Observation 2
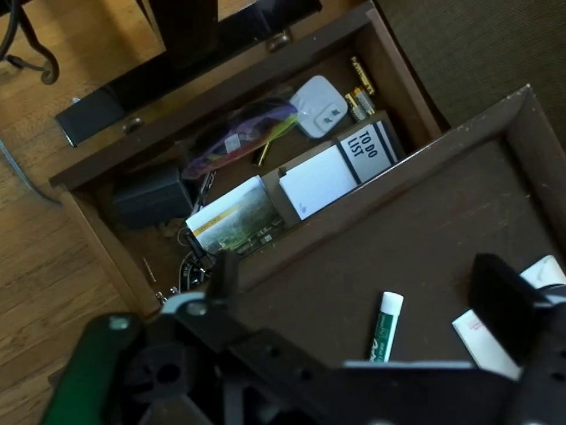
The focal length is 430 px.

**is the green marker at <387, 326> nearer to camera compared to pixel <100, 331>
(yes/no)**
No

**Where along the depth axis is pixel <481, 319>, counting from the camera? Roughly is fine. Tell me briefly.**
Around 0.15 meters.

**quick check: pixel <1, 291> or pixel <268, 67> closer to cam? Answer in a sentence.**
I'd say pixel <268, 67>.

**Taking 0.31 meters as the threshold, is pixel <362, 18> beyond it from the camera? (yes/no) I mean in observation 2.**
Yes

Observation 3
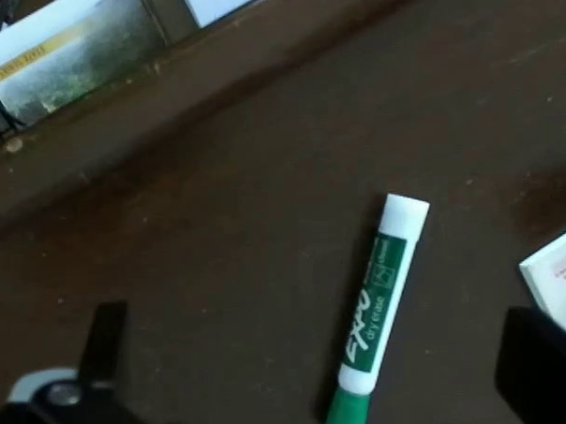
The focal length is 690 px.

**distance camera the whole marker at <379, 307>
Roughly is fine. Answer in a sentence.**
The depth is 0.32 meters.

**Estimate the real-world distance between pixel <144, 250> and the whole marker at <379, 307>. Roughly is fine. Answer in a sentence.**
My estimate is 0.11 meters.

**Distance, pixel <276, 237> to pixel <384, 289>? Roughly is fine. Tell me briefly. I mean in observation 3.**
Roughly 0.05 meters.

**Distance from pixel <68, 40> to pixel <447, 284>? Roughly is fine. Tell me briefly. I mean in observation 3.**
Roughly 0.23 meters.

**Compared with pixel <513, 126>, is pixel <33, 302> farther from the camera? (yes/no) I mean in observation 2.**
Yes

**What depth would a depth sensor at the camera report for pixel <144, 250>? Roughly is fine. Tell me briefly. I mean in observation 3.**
Around 0.30 meters.

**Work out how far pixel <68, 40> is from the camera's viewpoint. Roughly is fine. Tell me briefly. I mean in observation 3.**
Close to 0.37 meters.

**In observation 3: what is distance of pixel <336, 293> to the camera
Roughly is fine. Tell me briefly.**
Depth: 0.33 meters.

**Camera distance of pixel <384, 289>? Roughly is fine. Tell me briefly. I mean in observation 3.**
Close to 0.32 meters.

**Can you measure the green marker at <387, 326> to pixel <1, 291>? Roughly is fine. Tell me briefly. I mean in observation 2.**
Straight line: 0.97 meters.

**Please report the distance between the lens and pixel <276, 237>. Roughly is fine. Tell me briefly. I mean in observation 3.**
About 0.32 meters from the camera.

